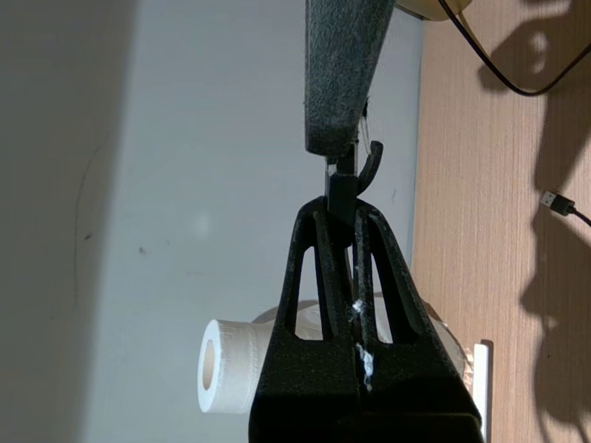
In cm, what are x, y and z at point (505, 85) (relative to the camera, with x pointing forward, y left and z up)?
(45.1, -22.7, 14.7)

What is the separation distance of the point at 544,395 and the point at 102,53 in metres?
0.51

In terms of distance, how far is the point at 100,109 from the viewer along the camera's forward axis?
391 millimetres

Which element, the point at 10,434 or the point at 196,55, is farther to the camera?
the point at 196,55

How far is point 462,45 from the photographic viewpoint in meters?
0.52

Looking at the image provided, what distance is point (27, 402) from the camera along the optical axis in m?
0.35

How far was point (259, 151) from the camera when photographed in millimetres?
458

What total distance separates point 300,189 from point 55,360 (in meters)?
0.29

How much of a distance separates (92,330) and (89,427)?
3.33 inches

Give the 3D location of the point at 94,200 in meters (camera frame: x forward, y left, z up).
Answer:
(0.383, 0.183, 0.019)

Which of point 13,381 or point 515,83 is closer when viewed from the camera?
point 13,381

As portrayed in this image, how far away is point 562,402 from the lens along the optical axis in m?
0.35

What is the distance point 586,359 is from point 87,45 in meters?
0.52

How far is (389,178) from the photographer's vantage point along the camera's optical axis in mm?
538

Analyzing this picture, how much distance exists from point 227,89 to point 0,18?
0.662 feet

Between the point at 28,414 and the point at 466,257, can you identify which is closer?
the point at 28,414

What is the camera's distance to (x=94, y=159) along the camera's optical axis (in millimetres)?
386

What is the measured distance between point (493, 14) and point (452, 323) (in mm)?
359

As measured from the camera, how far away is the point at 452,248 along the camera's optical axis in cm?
49.1

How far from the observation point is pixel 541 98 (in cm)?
41.9

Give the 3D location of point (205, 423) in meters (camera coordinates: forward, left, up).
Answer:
(0.408, 0.089, -0.199)
